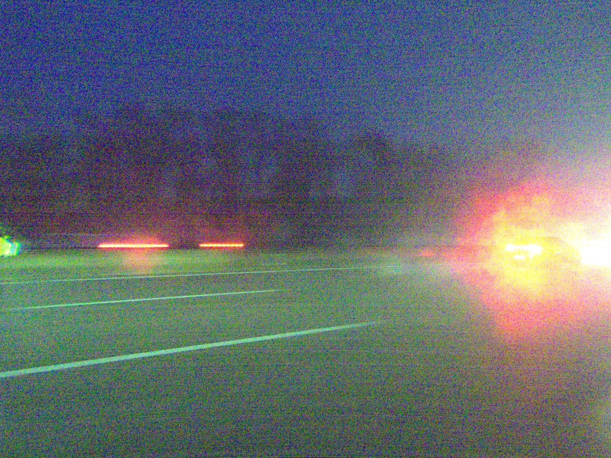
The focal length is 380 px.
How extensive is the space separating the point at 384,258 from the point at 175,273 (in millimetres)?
9310

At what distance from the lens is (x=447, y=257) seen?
19.4 m

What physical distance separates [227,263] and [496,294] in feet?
29.1

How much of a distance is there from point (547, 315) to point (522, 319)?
0.79 m

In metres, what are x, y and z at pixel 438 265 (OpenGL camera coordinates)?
(5.71, -1.50, -15.93)

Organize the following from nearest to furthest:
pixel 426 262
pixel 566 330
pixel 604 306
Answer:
pixel 566 330 → pixel 604 306 → pixel 426 262

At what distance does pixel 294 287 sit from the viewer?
367 inches

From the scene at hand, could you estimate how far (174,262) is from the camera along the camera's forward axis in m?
13.0

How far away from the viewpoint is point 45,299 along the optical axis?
7520 millimetres

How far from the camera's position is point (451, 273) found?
13000 mm

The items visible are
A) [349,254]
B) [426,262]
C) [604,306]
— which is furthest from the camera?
[426,262]

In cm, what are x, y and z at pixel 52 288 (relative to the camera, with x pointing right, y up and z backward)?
(-565, -128, -856)

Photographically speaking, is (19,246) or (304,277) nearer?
(304,277)

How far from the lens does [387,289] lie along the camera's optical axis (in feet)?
30.4

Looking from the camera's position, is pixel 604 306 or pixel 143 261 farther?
pixel 143 261

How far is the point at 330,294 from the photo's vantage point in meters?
8.64

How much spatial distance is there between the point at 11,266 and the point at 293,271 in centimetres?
819

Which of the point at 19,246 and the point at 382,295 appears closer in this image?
the point at 382,295

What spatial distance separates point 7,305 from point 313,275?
7.57 metres

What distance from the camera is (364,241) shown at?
2077cm

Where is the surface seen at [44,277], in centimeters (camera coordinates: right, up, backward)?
(-718, -128, -1055)

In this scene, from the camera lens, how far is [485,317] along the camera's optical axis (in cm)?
657

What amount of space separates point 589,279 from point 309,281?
9190mm
